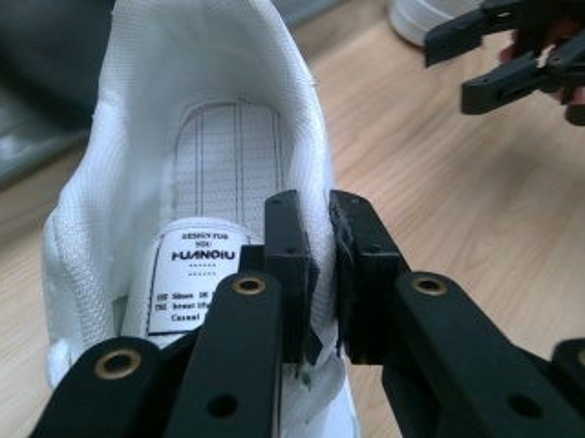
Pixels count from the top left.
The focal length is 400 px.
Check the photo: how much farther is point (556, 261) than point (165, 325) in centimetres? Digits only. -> 23.2
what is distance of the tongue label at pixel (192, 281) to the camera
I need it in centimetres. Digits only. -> 10.1
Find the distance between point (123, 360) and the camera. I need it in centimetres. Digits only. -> 5.9
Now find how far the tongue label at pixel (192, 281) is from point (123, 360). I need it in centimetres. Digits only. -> 4.2
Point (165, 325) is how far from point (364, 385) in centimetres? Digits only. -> 17.3
